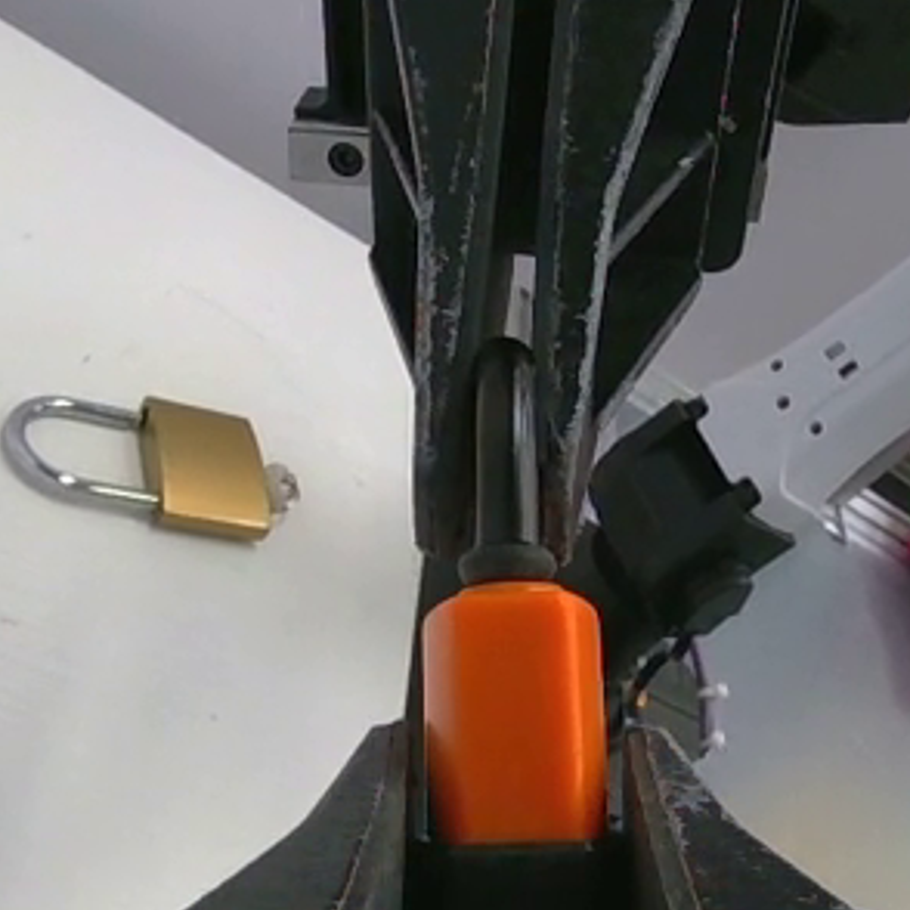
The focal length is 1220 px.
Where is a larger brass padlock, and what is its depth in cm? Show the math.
Pixel: (208, 484)
Edges: (3, 426), (299, 493)
Apparent span = sqrt((299 - 3)**2 + (493 - 426)**2) = 303 px
True span ~ 13.1 cm
Depth = focal length * true span / apparent span = 1220 * 13.1 / 303 = 52.7 cm
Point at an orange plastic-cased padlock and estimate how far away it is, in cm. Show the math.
Pixel: (512, 651)
Edges: (510, 582), (518, 842)
Apparent span = sqrt((518 - 510)**2 + (842 - 582)**2) = 260 px
True span ~ 2.6 cm
Depth = focal length * true span / apparent span = 1220 * 2.6 / 260 = 12.2 cm
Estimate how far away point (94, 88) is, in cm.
66.4
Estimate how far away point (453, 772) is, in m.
0.122
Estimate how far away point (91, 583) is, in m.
0.478
